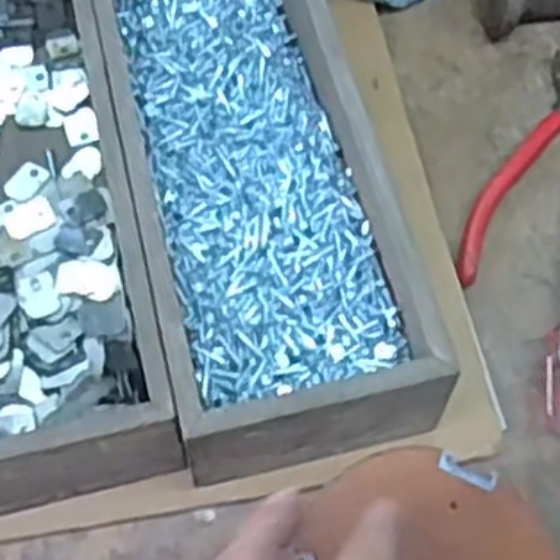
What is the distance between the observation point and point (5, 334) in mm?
403

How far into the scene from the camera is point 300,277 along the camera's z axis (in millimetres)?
395

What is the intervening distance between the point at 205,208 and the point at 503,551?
0.190 m

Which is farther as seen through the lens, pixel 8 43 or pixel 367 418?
pixel 8 43

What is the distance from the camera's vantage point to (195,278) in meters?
0.393

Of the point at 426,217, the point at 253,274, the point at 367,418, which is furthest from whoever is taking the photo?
the point at 426,217

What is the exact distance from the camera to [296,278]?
39.5 cm

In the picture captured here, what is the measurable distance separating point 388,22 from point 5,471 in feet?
1.025

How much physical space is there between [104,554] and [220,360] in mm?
92

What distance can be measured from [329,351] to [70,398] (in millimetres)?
102

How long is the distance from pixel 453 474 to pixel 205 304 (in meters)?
0.125

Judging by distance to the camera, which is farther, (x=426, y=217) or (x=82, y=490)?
(x=426, y=217)

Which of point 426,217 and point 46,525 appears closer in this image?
point 46,525

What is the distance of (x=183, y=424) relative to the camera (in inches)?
13.35

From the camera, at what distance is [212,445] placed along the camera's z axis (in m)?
0.353

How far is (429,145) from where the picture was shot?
18.80 inches

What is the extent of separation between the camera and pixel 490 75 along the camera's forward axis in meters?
0.502

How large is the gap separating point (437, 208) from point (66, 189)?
0.172m

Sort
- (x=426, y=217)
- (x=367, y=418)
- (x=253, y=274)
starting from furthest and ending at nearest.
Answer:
(x=426, y=217)
(x=253, y=274)
(x=367, y=418)

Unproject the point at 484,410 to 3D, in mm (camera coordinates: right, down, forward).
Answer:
(84, 53, 408)

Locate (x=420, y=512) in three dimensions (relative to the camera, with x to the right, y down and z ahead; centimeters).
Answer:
(4.3, 7.0, 30.3)

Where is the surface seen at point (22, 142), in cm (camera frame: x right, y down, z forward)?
(-12.1, -6.5, 45.9)

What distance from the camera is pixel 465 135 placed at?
483 mm
